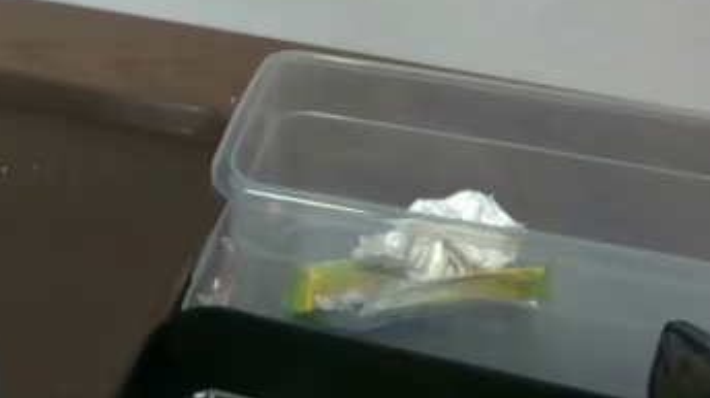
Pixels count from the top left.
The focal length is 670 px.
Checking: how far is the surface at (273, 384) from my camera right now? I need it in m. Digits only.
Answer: 0.27
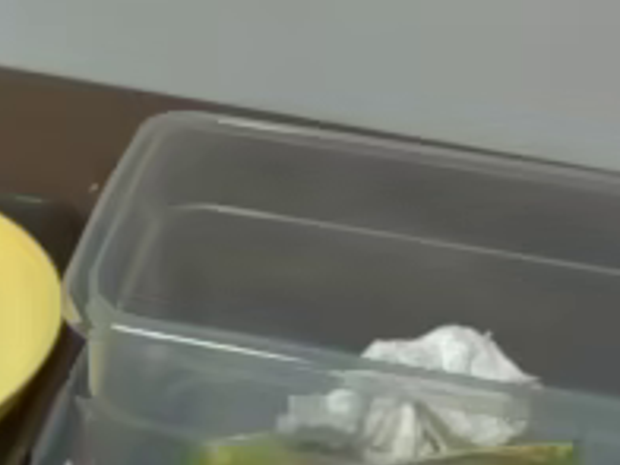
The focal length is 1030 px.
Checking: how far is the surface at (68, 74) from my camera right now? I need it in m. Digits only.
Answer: 0.62
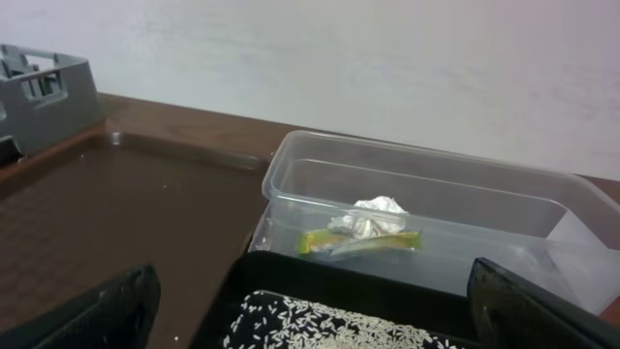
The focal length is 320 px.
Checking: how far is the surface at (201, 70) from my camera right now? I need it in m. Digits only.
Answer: 0.59
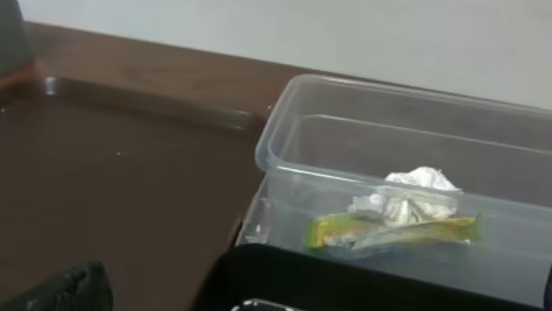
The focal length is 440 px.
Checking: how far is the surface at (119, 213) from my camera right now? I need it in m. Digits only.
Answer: 0.35
